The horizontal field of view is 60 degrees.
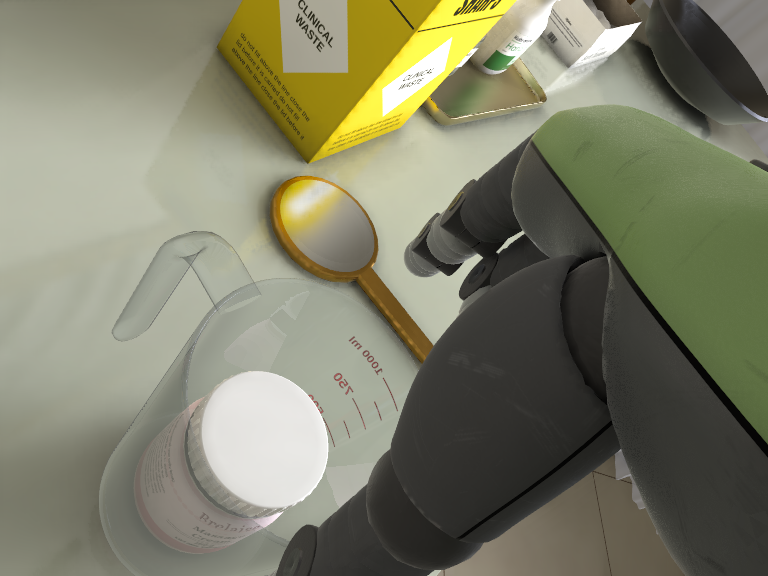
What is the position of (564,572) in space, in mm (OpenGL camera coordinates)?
(490, -772, -1794)

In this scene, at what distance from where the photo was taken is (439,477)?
100mm

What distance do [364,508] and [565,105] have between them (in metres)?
0.935

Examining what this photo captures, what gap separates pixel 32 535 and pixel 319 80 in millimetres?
370

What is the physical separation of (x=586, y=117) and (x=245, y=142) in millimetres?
451

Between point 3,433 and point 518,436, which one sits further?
point 3,433

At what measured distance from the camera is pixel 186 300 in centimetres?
43.2

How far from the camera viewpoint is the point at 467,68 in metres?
0.827

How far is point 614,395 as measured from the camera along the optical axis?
0.078m

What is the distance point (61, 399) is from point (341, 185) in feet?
0.989

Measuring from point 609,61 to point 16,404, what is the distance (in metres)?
1.120

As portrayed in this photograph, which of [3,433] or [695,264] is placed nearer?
[695,264]

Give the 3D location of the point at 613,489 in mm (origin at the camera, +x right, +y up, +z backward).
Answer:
(726, -637, -2091)

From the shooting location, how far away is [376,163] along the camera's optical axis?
2.051 ft

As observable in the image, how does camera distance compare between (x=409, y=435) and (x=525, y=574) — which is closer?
(x=409, y=435)

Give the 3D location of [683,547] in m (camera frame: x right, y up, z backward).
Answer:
(0.031, -0.027, -0.068)

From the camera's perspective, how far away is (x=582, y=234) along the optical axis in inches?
3.83

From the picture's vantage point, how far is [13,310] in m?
0.365

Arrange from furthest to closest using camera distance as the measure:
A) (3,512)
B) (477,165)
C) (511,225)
(477,165)
(3,512)
(511,225)

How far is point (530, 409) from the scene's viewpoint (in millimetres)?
89

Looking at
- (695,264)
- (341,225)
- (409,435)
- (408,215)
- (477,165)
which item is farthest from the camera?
(477,165)

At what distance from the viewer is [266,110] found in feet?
1.864

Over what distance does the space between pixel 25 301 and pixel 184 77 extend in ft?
0.795
